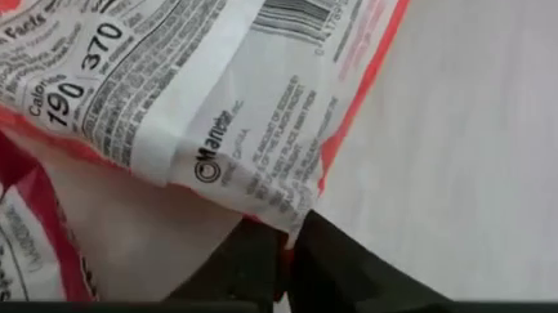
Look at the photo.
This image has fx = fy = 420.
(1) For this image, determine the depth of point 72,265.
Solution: The depth is 7.3 centimeters.
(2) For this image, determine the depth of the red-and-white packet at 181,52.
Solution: The depth is 9.0 centimeters.
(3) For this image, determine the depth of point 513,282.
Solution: The depth is 14.1 centimeters.
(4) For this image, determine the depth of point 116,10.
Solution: The depth is 9.1 centimeters.
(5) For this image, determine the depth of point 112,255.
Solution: The depth is 11.2 centimeters.
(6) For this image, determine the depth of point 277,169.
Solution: The depth is 8.9 centimeters.
